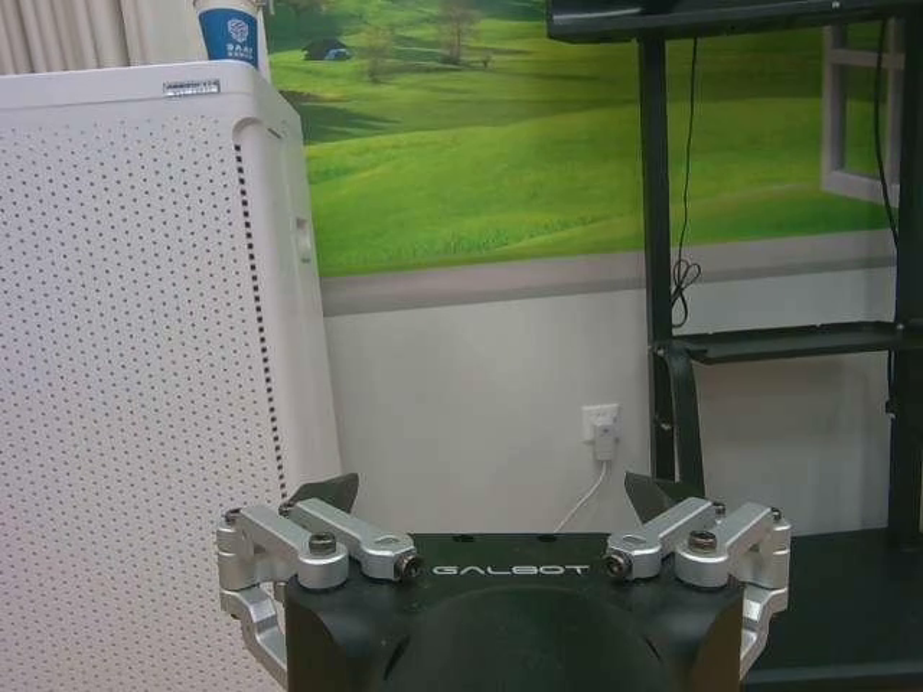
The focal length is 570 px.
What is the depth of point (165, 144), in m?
0.71
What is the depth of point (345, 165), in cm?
119.3
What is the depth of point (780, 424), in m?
1.32
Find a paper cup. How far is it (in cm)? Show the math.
Position in the image: (228, 25)
Edge pixels: (204, 34), (257, 34)
Span in pixels = 257 − 204 = 53 px
True span ≈ 7.1 cm
Depth = focal length × true span / span in pixels = 570 × 7.1 / 53 = 76.4 cm
